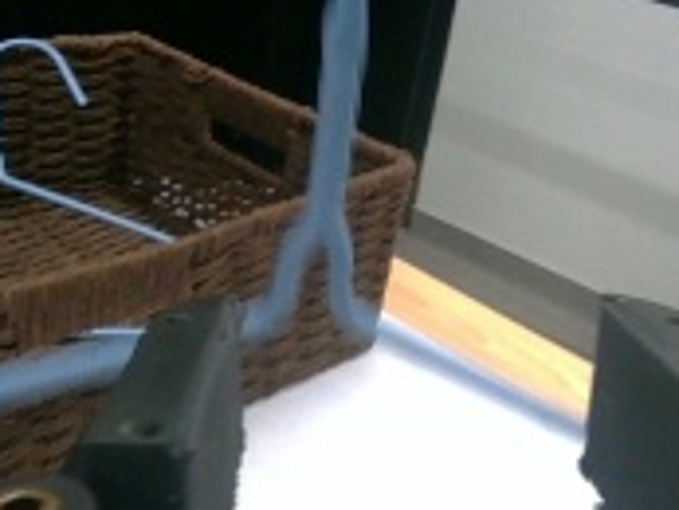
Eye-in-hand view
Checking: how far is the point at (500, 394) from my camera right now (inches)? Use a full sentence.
The point at (500, 394) appears at a camera distance of 19.3 inches.
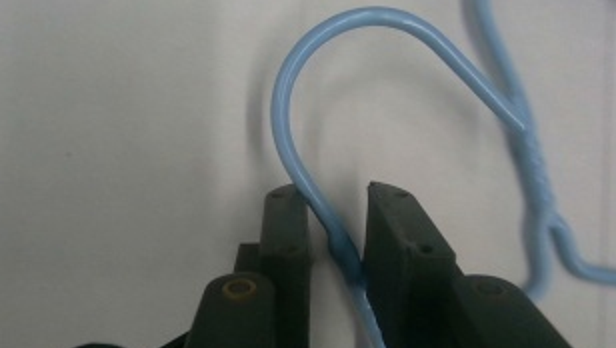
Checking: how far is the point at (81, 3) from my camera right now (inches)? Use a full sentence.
The point at (81, 3) appears at a camera distance of 4.3 inches.
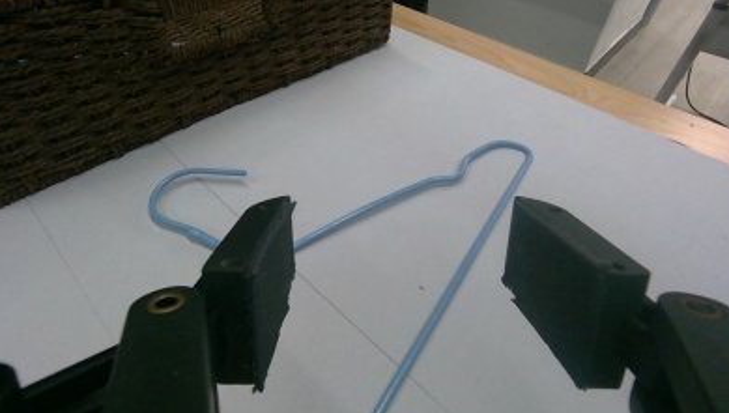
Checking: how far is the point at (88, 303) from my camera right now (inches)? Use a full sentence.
The point at (88, 303) appears at a camera distance of 8.4 inches.
